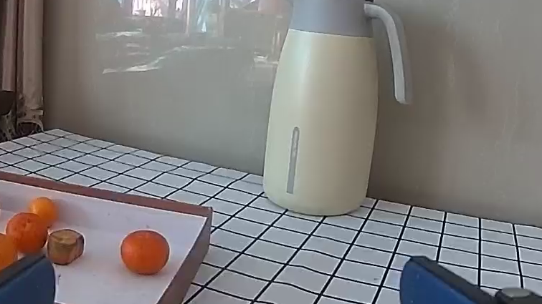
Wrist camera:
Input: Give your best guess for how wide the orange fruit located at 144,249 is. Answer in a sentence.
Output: Measured across, the orange fruit located at 144,249 comes to 1.7 inches.
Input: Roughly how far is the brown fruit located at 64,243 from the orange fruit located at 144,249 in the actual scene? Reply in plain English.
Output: Straight-line distance, the brown fruit located at 64,243 to the orange fruit located at 144,249: 2.9 inches.
